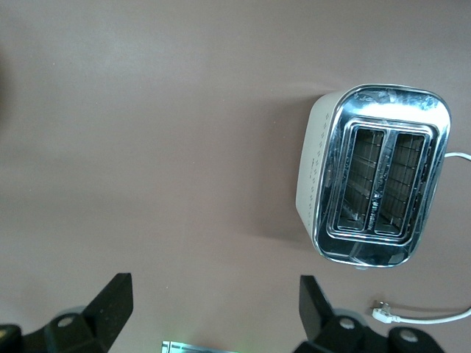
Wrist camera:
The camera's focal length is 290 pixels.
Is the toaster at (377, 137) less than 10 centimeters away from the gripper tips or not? no
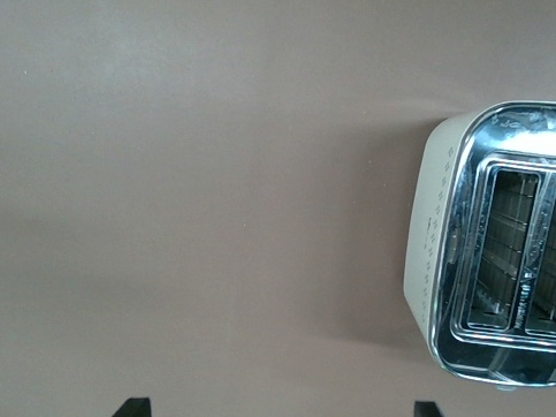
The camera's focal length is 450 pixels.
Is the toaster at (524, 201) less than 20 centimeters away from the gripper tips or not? no
